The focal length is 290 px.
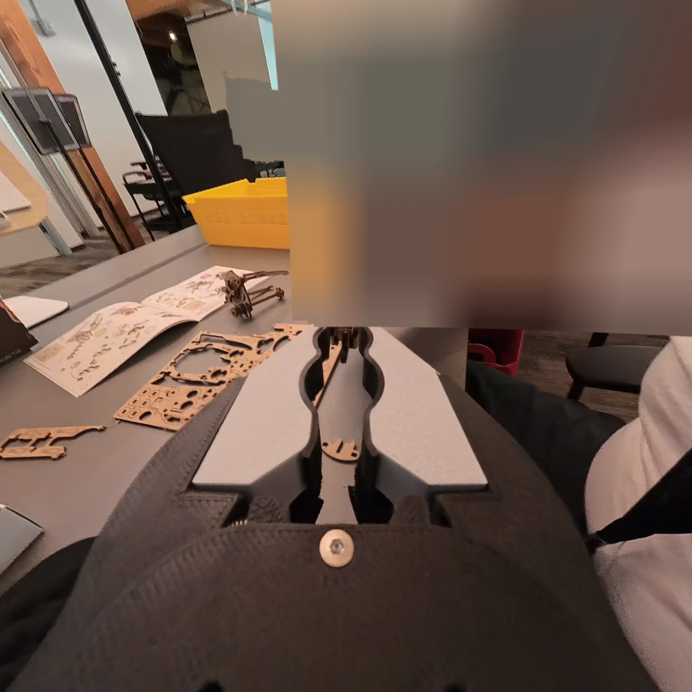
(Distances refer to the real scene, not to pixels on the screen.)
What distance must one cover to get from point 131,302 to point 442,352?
17.41 inches

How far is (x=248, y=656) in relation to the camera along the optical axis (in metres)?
0.04

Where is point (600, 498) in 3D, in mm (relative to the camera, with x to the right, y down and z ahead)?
(211, 126, 240)

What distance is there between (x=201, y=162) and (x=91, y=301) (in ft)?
2.71

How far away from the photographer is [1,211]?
1.233 feet

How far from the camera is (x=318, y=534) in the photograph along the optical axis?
0.171 feet

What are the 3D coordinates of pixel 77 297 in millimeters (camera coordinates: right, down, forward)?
(-459, -83, 496)

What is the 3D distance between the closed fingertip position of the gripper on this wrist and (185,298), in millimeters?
385

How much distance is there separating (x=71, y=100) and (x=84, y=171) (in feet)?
1.49

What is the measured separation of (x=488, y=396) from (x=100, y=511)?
0.41 m

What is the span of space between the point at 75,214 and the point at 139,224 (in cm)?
66.8

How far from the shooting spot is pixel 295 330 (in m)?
0.34

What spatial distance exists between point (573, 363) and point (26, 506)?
60.2 centimetres

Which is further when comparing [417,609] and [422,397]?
[422,397]

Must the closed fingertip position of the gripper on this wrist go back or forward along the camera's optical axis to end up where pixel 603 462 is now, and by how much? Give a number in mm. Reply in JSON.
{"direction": "forward", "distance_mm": 109}

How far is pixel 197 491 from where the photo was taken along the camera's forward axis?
6.4cm

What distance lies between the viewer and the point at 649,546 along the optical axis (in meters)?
0.19

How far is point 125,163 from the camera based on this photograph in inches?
162.45

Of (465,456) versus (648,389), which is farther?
(648,389)

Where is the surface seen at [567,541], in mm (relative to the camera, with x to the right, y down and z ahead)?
(41, 37, 54)

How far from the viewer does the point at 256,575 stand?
47mm

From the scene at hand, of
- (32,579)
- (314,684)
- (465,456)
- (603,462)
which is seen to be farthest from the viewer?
(603,462)

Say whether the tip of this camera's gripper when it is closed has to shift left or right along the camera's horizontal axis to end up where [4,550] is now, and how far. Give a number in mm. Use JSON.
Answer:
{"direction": "left", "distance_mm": 200}

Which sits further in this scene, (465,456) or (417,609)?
(465,456)

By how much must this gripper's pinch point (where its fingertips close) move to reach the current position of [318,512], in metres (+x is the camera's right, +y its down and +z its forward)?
(-0.017, 0.119, 0.030)

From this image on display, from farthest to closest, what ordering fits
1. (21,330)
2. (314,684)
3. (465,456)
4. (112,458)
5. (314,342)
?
(21,330) → (112,458) → (314,342) → (465,456) → (314,684)

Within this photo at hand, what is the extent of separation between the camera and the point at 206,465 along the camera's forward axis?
6.8cm
